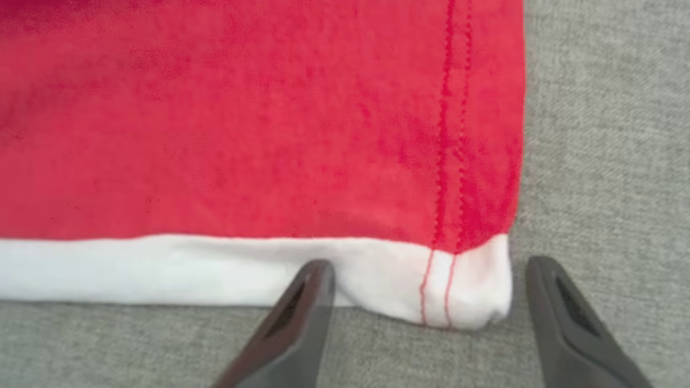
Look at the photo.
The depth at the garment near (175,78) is 12 cm.
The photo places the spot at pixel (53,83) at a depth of 12 cm.
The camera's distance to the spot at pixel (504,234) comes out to 10 cm.
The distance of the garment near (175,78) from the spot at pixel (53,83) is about 3 cm.
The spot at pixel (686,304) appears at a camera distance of 9 cm.
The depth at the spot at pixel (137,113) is 12 cm.
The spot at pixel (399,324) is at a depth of 10 cm.
